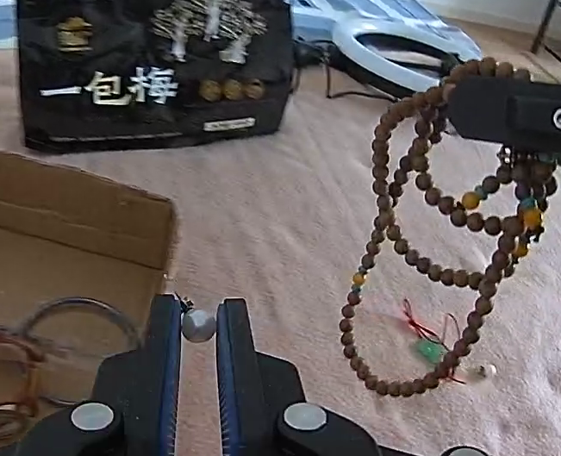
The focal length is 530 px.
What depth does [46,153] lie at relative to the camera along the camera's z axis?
403mm

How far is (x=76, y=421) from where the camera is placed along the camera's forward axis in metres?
0.075

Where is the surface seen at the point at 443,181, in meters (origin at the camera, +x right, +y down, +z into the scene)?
(0.161, -0.043, 0.506)

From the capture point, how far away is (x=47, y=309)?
29.3 cm

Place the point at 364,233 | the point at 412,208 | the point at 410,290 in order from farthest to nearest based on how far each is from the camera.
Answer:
the point at 412,208, the point at 364,233, the point at 410,290

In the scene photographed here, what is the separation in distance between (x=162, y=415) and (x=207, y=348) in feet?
0.778

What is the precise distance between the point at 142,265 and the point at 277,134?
0.212 m

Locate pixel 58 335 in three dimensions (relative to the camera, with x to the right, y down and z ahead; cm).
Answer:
(-12.6, 6.5, 28.4)

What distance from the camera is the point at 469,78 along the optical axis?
0.482 feet

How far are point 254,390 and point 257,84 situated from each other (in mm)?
386

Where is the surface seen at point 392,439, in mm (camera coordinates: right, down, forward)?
(70, 126, 297)

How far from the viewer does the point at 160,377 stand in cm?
9.1

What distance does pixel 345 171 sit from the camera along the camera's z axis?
47.8cm

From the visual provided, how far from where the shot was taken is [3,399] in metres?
0.247

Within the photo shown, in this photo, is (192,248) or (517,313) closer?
(192,248)

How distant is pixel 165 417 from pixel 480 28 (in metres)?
2.249

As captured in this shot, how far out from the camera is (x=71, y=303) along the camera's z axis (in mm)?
301

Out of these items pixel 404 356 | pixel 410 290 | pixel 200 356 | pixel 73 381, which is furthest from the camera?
pixel 410 290

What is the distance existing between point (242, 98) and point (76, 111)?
0.467 ft

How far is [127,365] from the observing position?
0.094 metres

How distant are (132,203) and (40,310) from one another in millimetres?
86

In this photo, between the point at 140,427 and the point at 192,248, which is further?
the point at 192,248

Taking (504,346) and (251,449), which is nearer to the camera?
(251,449)
